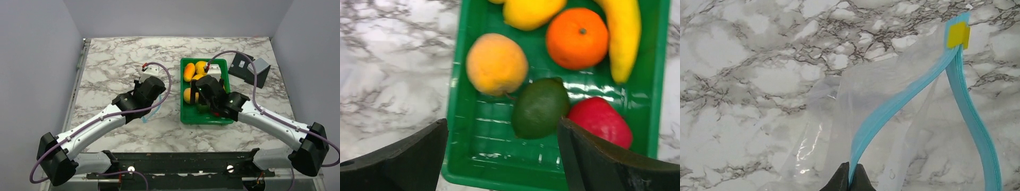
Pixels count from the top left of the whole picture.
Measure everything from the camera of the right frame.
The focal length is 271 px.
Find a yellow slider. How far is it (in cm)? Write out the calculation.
Location: (957, 33)
Edge pixels: (957, 45), (960, 22)
Size in pixels = √((960 - 957)² + (45 - 22)²) = 23 px
Actual size ≈ 1.2 cm
Depth = focal length × actual size / size in pixels = 271 × 1.2 / 23 = 14.1 cm
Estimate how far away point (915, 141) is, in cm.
32.2
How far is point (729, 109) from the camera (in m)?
0.405
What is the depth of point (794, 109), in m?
0.374
